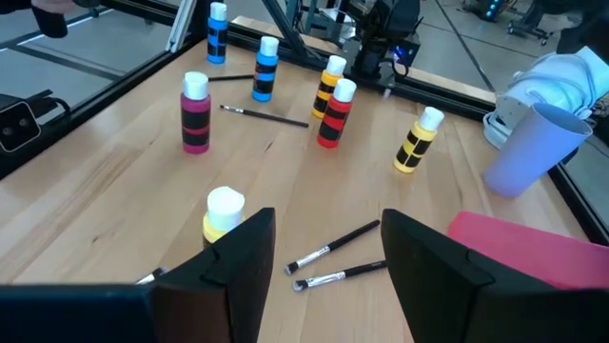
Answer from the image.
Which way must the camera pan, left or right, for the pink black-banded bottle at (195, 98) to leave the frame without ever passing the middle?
right
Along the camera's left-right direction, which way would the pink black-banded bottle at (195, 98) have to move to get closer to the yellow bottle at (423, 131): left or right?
right
